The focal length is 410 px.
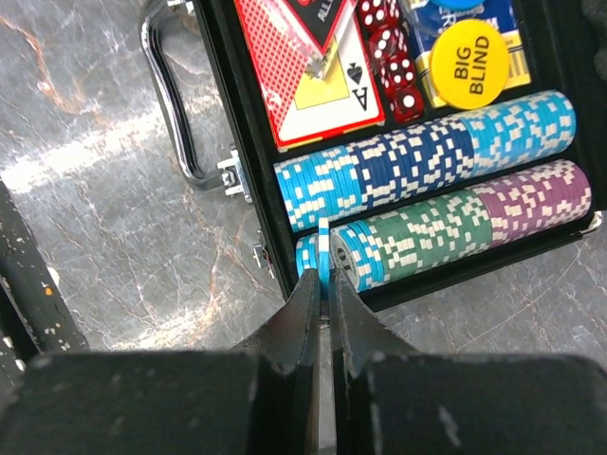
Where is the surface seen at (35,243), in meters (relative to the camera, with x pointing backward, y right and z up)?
(-0.247, -0.155, -0.009)

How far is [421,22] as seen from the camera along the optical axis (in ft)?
0.767

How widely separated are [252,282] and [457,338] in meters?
0.145

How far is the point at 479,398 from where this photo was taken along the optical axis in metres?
0.031

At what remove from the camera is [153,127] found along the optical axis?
251mm

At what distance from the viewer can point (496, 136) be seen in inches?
8.76

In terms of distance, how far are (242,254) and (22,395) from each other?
226 millimetres

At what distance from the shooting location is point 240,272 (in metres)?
0.259

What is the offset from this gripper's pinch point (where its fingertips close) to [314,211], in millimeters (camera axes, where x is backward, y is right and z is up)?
(-69, -3, 26)

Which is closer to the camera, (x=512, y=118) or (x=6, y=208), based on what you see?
(x=512, y=118)

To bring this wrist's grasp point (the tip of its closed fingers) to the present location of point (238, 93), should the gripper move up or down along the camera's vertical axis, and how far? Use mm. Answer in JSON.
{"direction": "up", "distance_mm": 87}

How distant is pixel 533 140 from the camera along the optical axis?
226mm

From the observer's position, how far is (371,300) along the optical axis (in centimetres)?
23.2

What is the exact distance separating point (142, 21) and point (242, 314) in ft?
0.608

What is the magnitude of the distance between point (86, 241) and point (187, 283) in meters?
0.063

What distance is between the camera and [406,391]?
0.031 metres

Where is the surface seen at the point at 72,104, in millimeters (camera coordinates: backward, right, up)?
(-246, -134, 71)

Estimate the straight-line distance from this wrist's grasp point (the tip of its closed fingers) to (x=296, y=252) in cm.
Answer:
7.5

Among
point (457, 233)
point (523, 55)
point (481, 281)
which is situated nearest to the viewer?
point (457, 233)

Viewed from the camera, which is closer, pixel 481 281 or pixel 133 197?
pixel 133 197

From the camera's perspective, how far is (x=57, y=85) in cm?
24.5

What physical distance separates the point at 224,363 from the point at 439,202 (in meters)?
0.216

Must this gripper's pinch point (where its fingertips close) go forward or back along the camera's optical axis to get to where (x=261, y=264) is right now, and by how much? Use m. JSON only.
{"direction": "forward", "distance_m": 0.077}

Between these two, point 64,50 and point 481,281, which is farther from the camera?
point 481,281

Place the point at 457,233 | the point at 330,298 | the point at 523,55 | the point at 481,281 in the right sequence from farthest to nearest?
the point at 481,281 > the point at 523,55 > the point at 457,233 > the point at 330,298

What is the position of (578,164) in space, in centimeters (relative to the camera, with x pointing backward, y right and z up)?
(-23.8, 16.7, 3.8)

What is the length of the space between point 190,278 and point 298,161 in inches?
3.95
